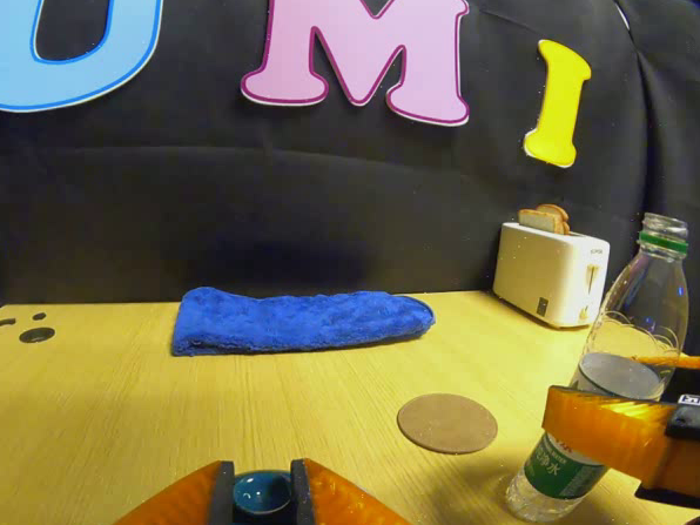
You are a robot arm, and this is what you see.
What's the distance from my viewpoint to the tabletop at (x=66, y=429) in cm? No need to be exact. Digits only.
23

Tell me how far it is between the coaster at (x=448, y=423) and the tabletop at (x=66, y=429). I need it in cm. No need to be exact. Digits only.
35

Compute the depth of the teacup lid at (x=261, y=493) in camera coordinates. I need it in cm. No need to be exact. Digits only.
11

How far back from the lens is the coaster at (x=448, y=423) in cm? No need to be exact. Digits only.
31

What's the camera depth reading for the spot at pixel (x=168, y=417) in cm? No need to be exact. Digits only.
29

